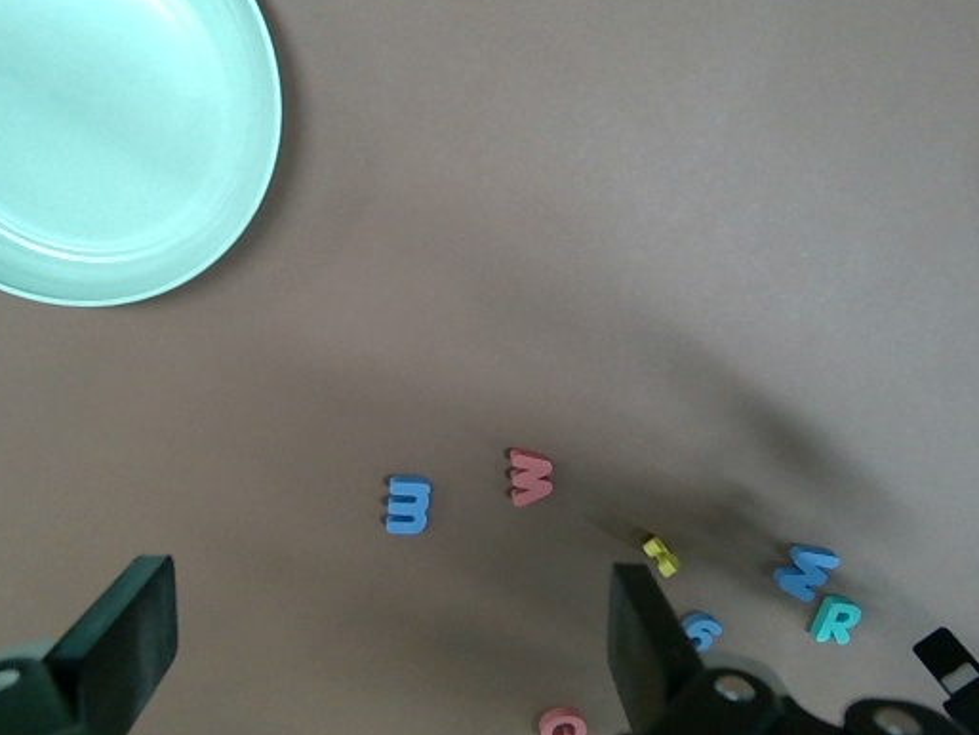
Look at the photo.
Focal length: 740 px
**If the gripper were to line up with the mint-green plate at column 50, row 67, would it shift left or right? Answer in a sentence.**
With respect to the fingers, the mint-green plate at column 50, row 67 is located on the left.

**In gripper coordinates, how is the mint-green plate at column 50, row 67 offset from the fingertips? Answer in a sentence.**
In the end effector's own frame, reaching the mint-green plate at column 50, row 67 takes a move of 17.5 cm left, 16.4 cm up and 19.8 cm forward.

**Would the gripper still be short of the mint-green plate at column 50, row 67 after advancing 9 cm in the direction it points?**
Yes

